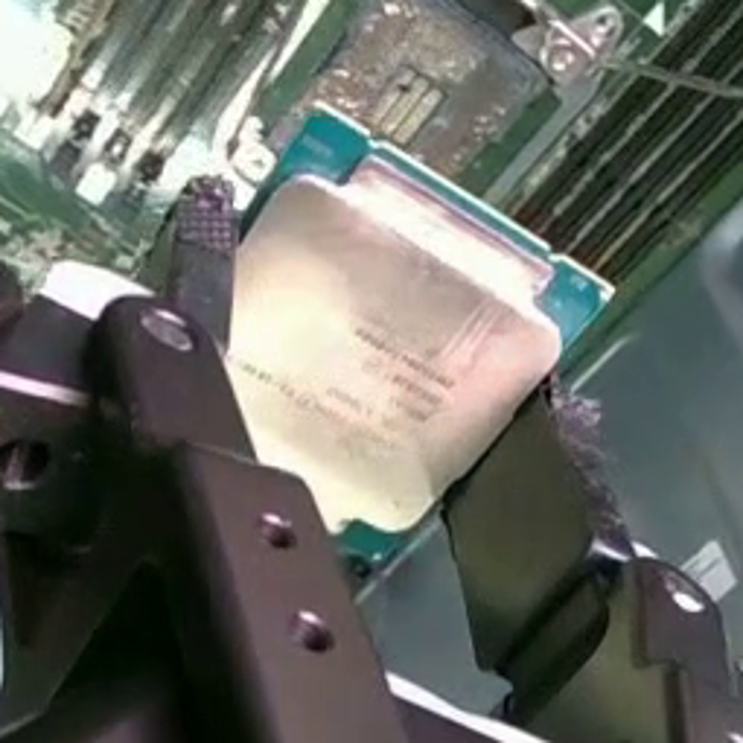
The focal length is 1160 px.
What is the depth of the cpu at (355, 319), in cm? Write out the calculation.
Physical size ~ 4.3 cm
Opposite edges: (242, 228), (496, 433)
Apparent size = sqrt((496 - 242)**2 + (433 - 228)**2) = 326 px
Distance from the camera = focal length * physical size / apparent size = 1160 * 4.3 / 326 = 15.3 cm
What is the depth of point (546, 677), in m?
0.123
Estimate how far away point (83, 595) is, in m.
0.096
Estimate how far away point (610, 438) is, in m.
0.316
